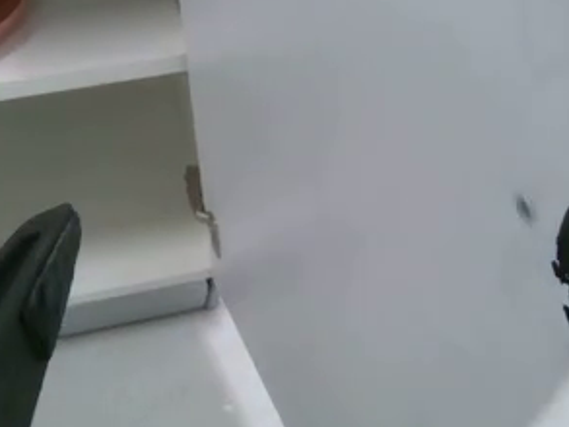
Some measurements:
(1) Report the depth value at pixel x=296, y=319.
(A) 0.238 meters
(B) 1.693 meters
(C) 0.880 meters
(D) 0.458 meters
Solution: (D)
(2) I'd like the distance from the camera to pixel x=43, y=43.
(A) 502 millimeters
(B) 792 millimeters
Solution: (A)
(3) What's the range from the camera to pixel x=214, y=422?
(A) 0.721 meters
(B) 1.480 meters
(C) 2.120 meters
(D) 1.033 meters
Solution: (A)
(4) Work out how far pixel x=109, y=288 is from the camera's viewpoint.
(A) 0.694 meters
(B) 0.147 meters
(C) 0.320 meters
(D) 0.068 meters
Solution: (A)
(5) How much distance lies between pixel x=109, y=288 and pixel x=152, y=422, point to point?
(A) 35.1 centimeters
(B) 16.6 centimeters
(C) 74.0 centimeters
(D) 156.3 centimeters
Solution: (B)
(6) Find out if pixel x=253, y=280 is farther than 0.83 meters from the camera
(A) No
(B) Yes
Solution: (A)
